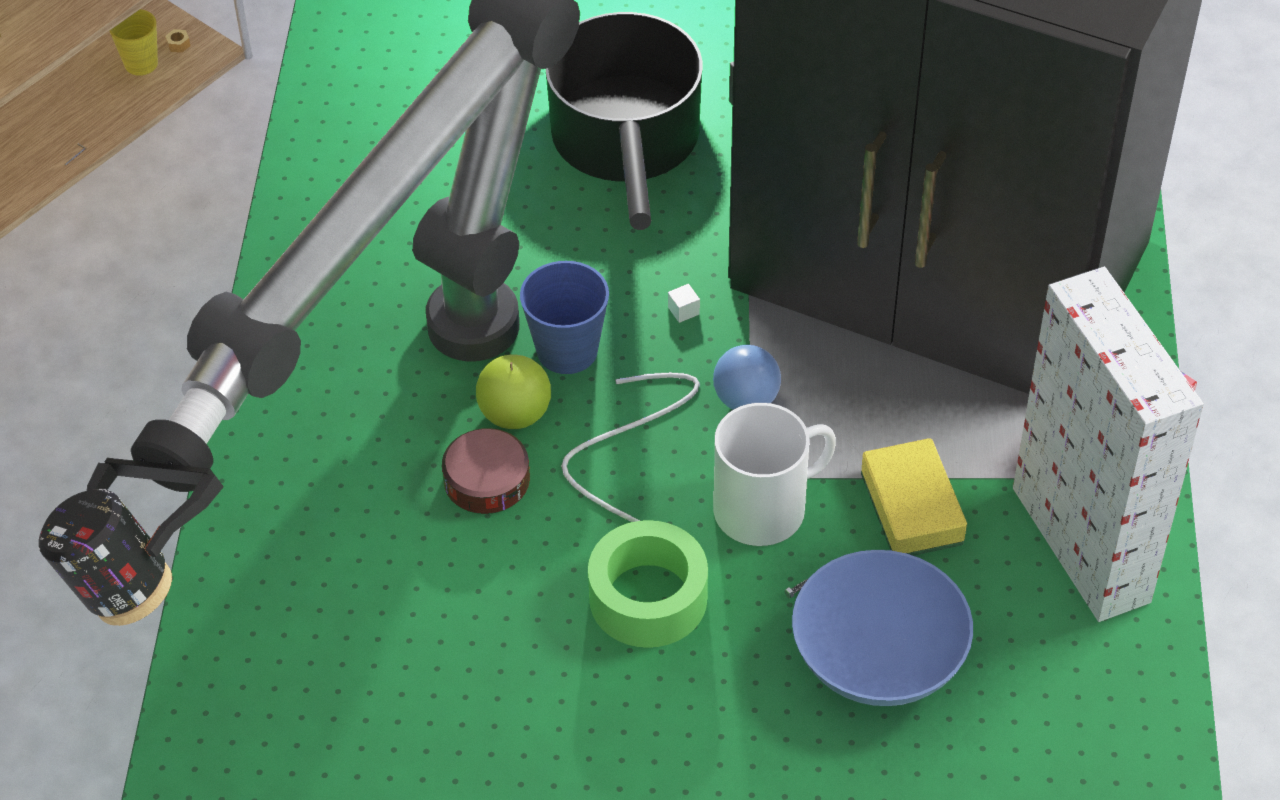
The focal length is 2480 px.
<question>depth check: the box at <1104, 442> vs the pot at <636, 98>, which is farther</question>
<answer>the pot</answer>
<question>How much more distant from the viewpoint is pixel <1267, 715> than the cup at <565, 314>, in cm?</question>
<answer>47 cm</answer>
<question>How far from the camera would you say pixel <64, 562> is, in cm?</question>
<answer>214 cm</answer>
